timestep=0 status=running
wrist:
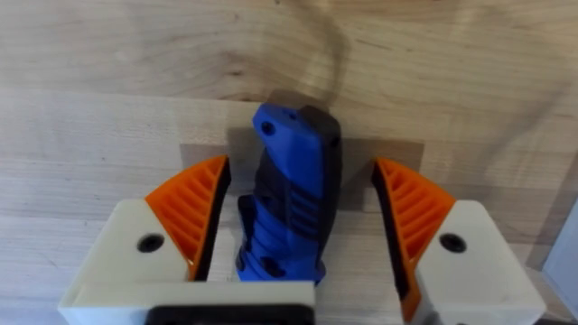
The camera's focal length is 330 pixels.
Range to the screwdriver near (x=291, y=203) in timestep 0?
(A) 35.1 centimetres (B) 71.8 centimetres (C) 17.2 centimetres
(C) 17.2 centimetres

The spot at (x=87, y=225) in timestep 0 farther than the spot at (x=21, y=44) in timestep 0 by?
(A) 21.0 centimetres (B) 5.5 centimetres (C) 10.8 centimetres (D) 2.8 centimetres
(B) 5.5 centimetres

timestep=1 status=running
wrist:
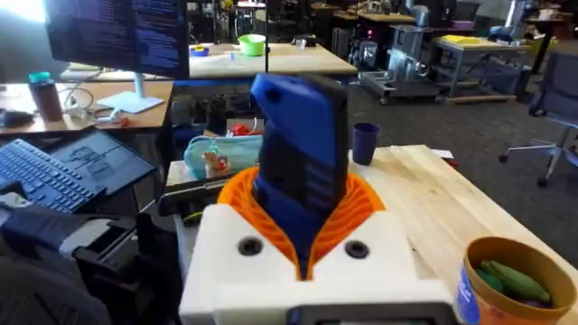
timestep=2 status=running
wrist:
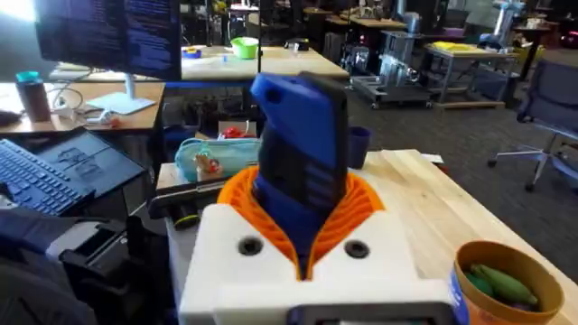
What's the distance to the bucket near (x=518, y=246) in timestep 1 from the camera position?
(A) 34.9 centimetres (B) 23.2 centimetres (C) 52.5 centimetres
(C) 52.5 centimetres

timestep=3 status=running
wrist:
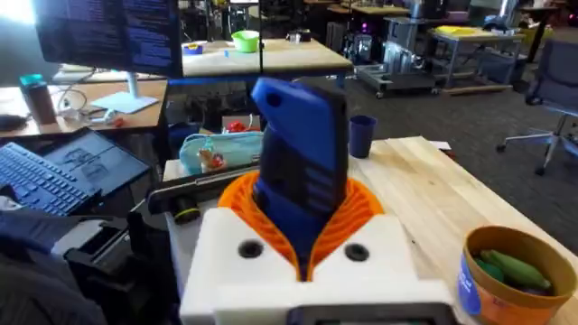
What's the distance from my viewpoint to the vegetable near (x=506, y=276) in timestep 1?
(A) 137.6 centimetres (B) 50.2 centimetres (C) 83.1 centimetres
(B) 50.2 centimetres

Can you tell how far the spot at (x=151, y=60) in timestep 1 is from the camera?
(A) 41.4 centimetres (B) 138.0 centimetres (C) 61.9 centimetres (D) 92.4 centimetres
(B) 138.0 centimetres

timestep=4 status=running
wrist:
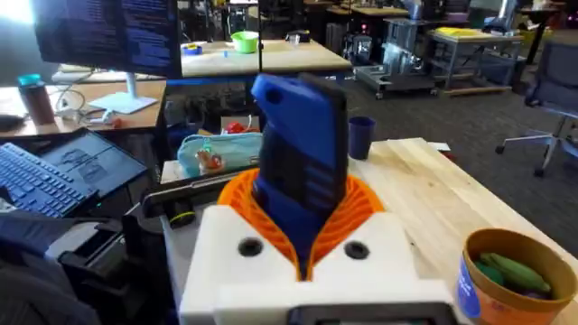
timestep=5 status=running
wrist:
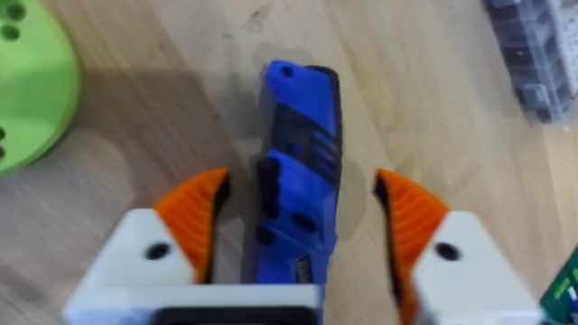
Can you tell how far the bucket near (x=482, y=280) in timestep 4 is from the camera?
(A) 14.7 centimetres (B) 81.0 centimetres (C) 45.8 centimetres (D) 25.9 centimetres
(C) 45.8 centimetres

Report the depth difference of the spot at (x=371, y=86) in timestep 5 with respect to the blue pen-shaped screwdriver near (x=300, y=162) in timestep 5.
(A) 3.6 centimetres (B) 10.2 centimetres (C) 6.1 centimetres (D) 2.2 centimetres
(A) 3.6 centimetres

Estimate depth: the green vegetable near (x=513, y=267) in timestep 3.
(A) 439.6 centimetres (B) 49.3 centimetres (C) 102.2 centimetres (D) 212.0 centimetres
(B) 49.3 centimetres

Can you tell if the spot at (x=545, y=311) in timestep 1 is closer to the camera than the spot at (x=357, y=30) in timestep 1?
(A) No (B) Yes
(B) Yes

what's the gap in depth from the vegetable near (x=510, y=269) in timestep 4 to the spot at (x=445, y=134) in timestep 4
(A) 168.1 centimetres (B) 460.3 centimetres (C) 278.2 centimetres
(C) 278.2 centimetres

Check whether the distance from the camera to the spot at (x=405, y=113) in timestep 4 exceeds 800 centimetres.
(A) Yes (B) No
(B) No

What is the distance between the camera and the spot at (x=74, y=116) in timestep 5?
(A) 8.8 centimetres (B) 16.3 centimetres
(B) 16.3 centimetres

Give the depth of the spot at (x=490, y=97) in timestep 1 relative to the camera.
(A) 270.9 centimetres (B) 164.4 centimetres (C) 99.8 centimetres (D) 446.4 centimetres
(D) 446.4 centimetres

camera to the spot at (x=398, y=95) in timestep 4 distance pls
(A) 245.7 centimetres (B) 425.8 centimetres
(B) 425.8 centimetres

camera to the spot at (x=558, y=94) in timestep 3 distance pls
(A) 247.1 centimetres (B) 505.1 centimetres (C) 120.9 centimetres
(A) 247.1 centimetres

